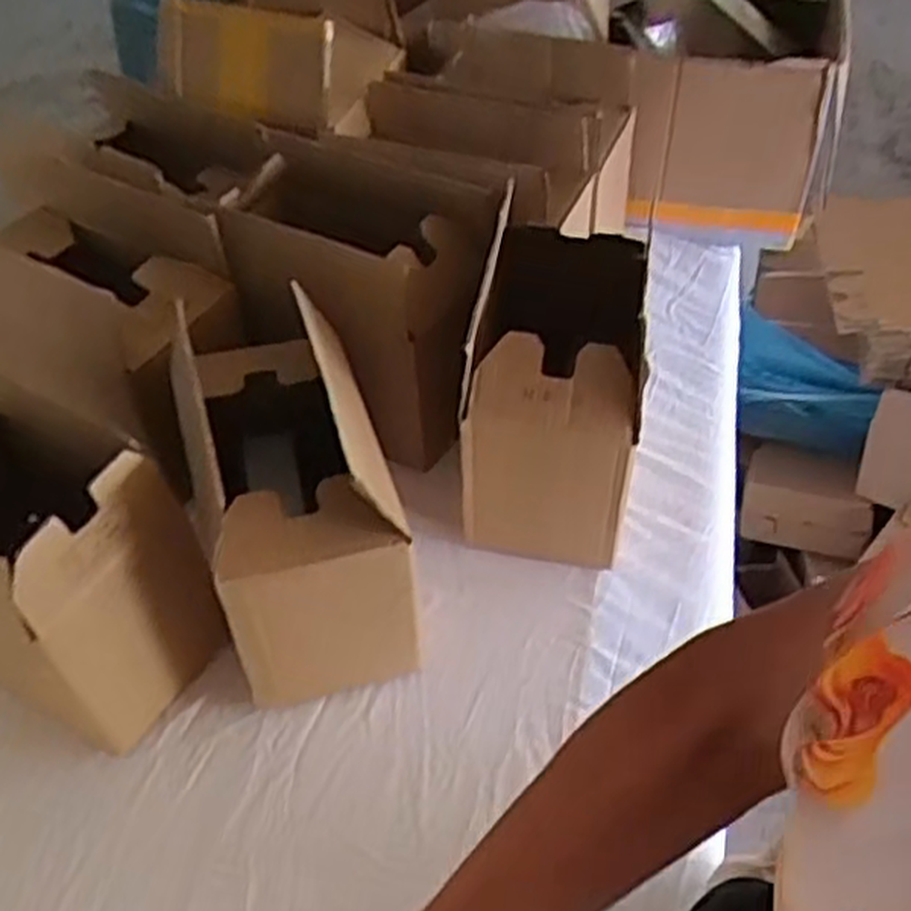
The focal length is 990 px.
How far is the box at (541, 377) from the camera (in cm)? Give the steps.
Edges: (571, 237), (536, 560)
Actual size ≈ 27.4 cm
Size in pixels = √((571 − 536)² + (560 − 237)²) = 325 px
Depth = focal length × actual size / size in pixels = 990 × 27.4 / 325 = 83.5 cm
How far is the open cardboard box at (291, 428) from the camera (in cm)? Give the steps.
Edges: (179, 301), (305, 703)
Actual size ≈ 31.7 cm
Size in pixels = √((305 − 179)² + (703 − 301)²) = 421 px
Depth = focal length × actual size / size in pixels = 990 × 31.7 / 421 = 74.5 cm
